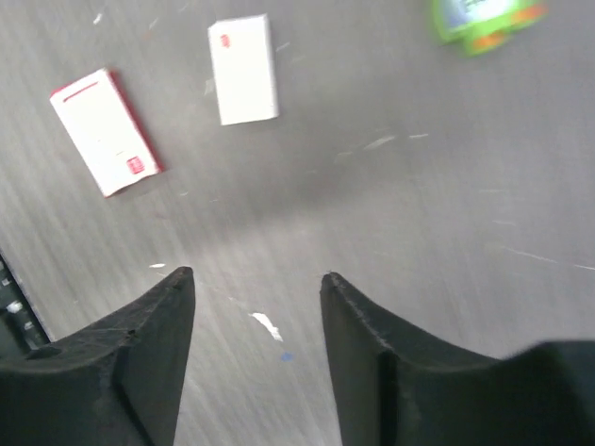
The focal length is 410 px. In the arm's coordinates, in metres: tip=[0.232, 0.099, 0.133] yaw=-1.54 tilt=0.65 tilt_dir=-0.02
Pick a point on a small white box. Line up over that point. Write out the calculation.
Small white box: at (240, 46)
Spot straight below the gripper: (253, 216)
Gap right in the picture ~ -0.007 m
Gap up in the picture ~ 0.102 m
Picture right, in the arm's axes = (cos(yaw), sin(yaw)) = (cos(-1.54), sin(-1.54)) = (0.031, -1.000)
Picture up, in the arm's axes = (-sin(yaw), cos(yaw)) = (1.000, 0.031)
Move = gap right * picture right + gap up * picture up = -0.007 * (0.031, -1.000) + 0.102 * (1.000, 0.031) = (0.102, 0.010) m
Goal = tip + move = (0.232, 0.099) + (0.102, 0.010) = (0.334, 0.109) m
Length of the move = sqrt(0.102**2 + 0.010**2) = 0.102 m
Already lined up (within 0.02 m)? 0.102 >= 0.02, so no
